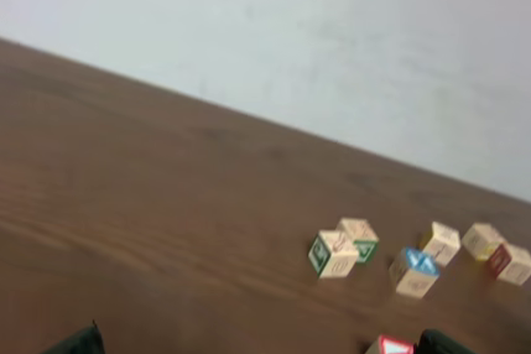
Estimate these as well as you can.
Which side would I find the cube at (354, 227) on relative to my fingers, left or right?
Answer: right
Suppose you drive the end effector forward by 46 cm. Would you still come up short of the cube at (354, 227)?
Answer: no
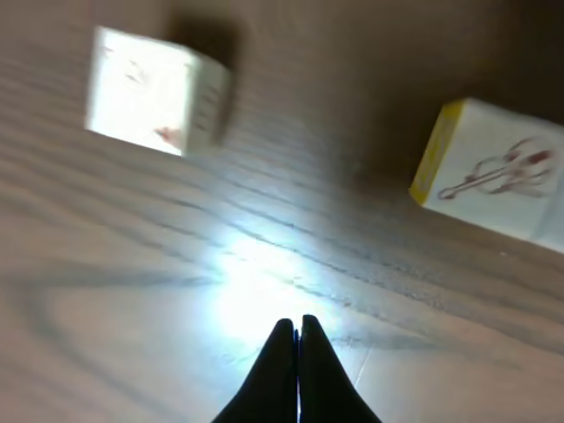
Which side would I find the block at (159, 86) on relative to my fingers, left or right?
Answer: left
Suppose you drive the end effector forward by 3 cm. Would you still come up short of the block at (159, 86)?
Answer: yes
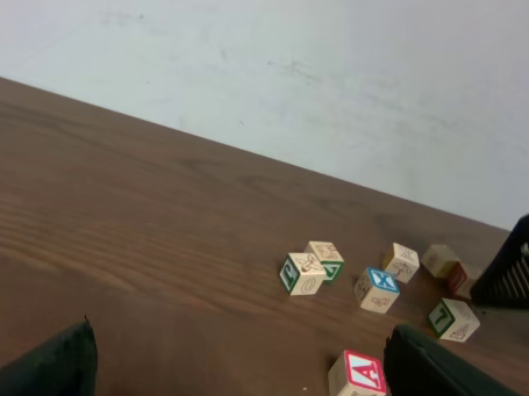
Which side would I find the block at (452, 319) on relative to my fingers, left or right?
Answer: right
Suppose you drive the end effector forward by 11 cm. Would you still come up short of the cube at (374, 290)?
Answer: yes
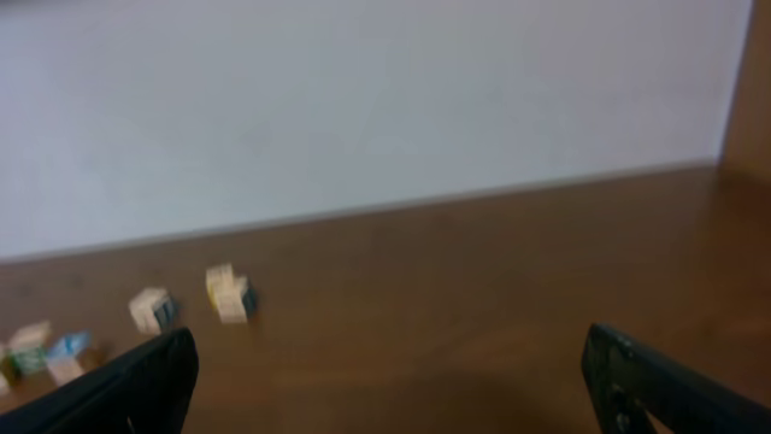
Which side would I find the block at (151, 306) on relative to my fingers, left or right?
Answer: left
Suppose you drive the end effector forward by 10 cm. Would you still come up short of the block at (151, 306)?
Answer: yes
